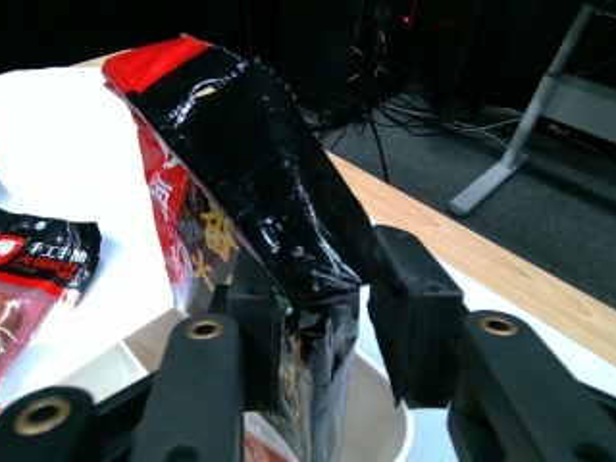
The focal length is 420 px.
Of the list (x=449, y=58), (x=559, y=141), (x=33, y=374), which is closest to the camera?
(x=33, y=374)

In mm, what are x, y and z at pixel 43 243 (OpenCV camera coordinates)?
(-203, 10, 311)

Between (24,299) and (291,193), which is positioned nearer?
(291,193)

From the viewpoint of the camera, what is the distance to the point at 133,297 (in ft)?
0.980

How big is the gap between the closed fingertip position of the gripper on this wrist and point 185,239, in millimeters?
64

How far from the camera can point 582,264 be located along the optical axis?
132.2 centimetres

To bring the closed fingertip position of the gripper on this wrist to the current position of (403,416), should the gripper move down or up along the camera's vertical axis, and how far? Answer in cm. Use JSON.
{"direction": "down", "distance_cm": 6.4}

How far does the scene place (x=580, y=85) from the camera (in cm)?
137.2

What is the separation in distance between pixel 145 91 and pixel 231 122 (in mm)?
35

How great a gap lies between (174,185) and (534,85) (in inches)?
78.29

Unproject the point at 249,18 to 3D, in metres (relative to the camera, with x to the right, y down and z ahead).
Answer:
(-0.204, -0.737, 1.436)

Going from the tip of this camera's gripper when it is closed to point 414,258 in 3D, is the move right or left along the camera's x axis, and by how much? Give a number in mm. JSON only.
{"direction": "right", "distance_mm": 17}

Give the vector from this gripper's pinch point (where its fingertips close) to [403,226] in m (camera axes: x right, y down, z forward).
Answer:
(0.086, -0.013, 0.288)

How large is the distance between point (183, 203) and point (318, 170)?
84mm

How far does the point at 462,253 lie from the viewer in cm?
38.2

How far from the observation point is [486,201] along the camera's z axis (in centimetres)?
150.0

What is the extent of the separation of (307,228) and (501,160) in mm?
1747

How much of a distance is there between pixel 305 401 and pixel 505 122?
198.9cm

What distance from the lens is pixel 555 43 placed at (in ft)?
5.363

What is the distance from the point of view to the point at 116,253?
1.073 ft

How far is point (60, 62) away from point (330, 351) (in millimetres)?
1484

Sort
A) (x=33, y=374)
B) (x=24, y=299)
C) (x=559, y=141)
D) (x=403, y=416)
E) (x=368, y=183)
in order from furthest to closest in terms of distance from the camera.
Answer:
(x=559, y=141) → (x=368, y=183) → (x=24, y=299) → (x=33, y=374) → (x=403, y=416)

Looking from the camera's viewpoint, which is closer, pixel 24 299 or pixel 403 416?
pixel 403 416

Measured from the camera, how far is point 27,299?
274mm

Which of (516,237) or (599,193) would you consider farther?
(599,193)

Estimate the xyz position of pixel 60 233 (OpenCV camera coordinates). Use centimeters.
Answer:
(-19.3, 0.2, 31.6)

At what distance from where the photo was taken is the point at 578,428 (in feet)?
0.167
